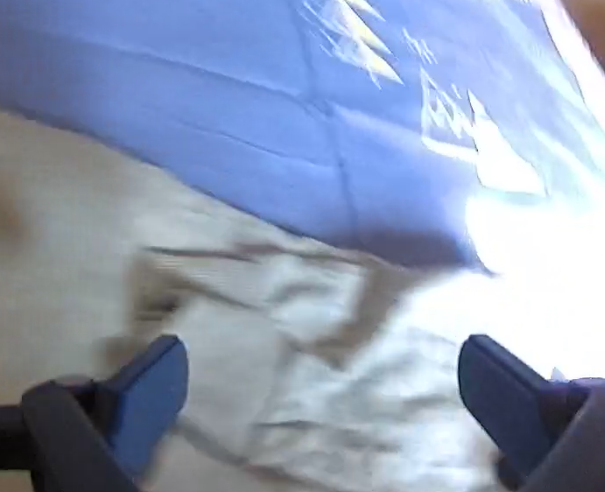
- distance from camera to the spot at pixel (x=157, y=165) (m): 0.316
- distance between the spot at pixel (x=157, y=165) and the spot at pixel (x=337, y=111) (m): 0.156
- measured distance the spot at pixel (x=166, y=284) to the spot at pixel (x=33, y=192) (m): 0.071
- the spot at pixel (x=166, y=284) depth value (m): 0.281
